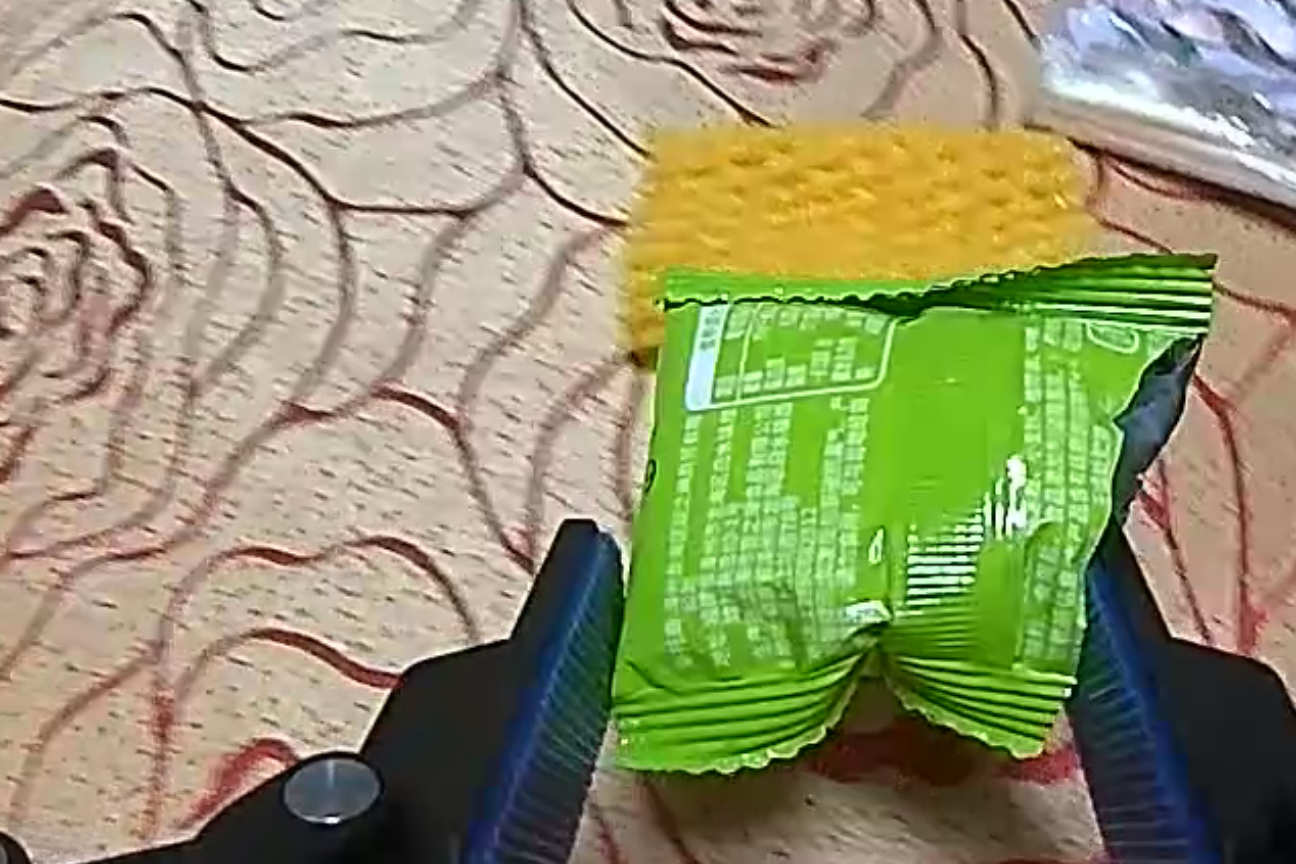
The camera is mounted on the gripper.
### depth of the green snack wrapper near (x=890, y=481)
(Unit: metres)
approx. 0.117 metres

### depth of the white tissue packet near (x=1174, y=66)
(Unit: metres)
approx. 0.228 metres

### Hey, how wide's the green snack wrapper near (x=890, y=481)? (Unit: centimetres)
approx. 4.7 centimetres

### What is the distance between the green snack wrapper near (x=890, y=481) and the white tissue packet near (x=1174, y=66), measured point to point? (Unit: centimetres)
approx. 13.7 centimetres

